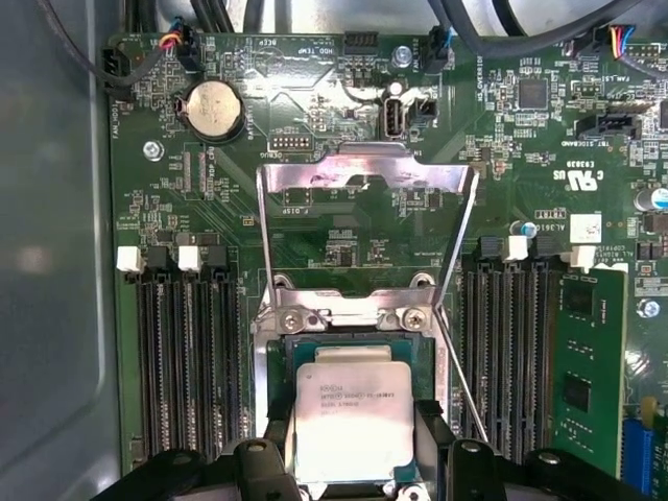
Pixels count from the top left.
Compute the depth of point [610, 176] in camera coordinates. Answer in a sentence.
=> Seen from the camera, point [610, 176] lies at a depth of 16.4cm.
Report the point-to-point distance between the cpu at [355, 412] and point [214, 445]. Answer in a sentence.
=> As the crow flies, the cpu at [355, 412] to point [214, 445] is 5.7cm.
please estimate depth for point [351, 230]
Answer in a sentence.
=> From where the picture was taken, point [351, 230] is about 16.0cm away.
What's the depth of the cpu at [355, 412] in this frame? Answer in a sentence.
=> Measured from the camera, the cpu at [355, 412] is 15.2cm away.
What's the depth to point [150, 220]? Answer in a sentence.
=> In camera coordinates, point [150, 220] has a depth of 15.6cm.
What distance is point [214, 445] from the camera at? Answer in a sentence.
=> The distance between the lens and point [214, 445] is 16.0cm.
How far is point [159, 269] from me, looking through this camera? Answer in a sentence.
=> The range from the camera to point [159, 269] is 14.4cm.
